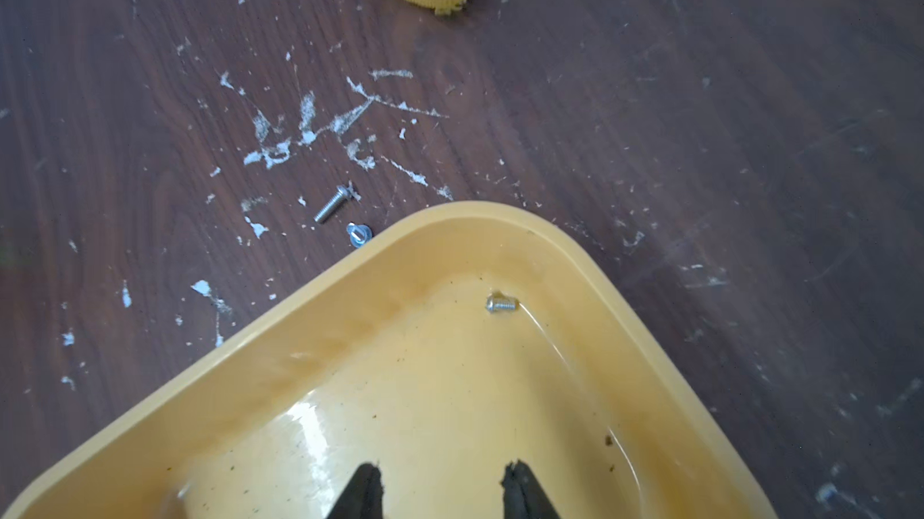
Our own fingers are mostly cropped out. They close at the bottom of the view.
[request] Shift the hand to face the small silver screw at [346, 193]: how much over and up or down? Round it. Reply in plain English.
[reply] Correction is 0.05 m to the left and 0.03 m up.
[request] what depth is the small silver screw at [346, 193] at
Round it. Reply in plain English.
[reply] Around 0.20 m.
